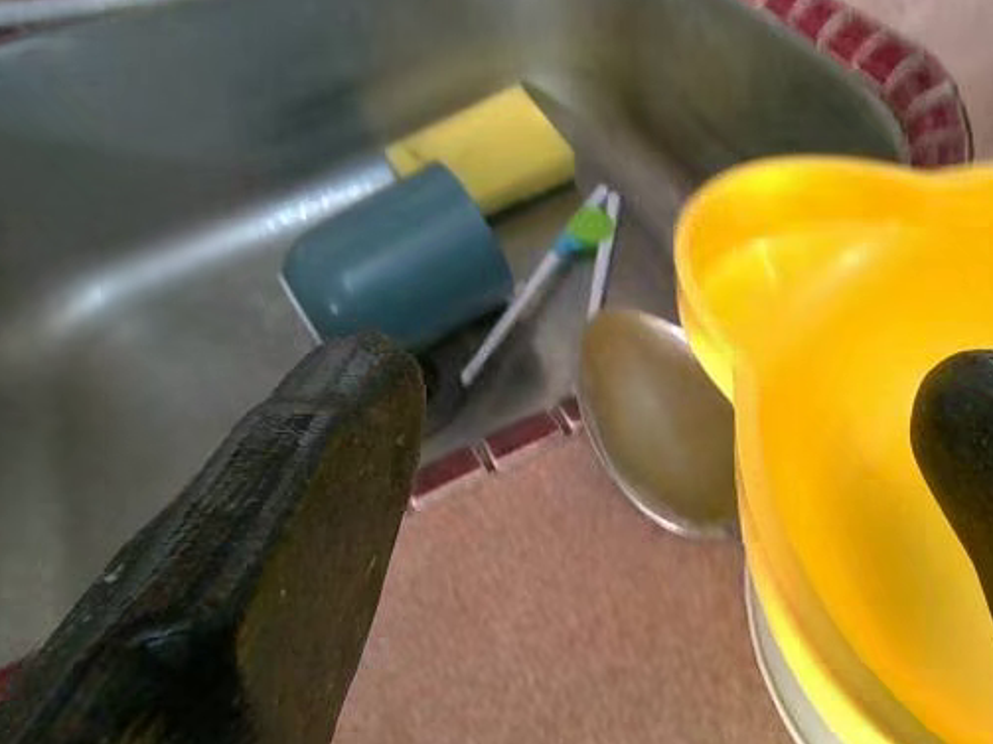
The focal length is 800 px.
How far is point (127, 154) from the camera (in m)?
0.403
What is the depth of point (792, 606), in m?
0.099
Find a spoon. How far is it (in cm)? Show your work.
Pixel: (648, 423)
Opposite edges: (653, 317), (658, 524)
Span in pixels = √((658 − 653)² + (524 − 317)²) = 207 px
Real span ≈ 4.4 cm
Depth = focal length × real span / span in pixels = 800 × 4.4 / 207 = 17.0 cm
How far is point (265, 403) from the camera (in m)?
0.080
